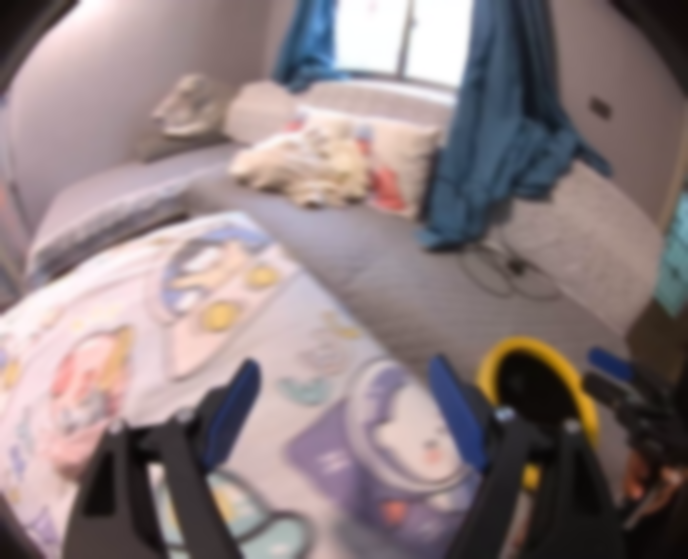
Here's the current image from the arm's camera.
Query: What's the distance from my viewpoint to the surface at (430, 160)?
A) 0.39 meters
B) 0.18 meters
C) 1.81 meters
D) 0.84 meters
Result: D
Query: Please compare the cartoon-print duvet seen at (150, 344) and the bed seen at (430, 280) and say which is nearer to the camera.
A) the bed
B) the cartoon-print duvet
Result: B
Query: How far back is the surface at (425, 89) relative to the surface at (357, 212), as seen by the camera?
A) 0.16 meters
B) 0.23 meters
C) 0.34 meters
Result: B
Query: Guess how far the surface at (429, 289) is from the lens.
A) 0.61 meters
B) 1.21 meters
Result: A
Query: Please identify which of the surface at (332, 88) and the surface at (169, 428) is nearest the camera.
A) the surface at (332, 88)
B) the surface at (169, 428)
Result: B
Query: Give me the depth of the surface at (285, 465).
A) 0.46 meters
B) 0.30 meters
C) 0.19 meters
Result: C
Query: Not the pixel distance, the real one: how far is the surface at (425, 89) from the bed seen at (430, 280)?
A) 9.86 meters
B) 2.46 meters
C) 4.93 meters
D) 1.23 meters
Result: D
